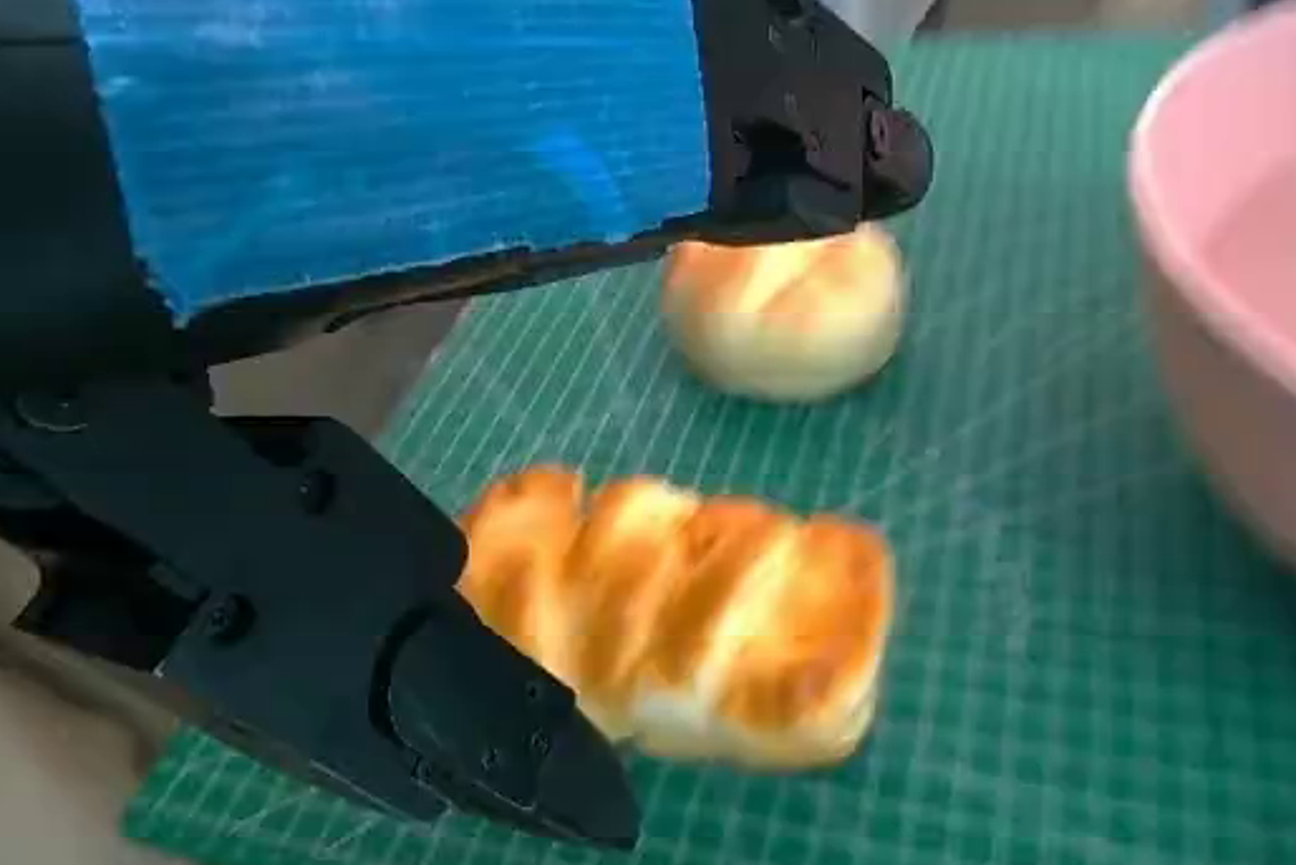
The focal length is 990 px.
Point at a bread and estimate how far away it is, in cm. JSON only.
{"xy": [717, 626], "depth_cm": 21.5}
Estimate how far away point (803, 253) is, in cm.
30.3
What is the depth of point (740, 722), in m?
0.211
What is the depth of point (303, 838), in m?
0.236
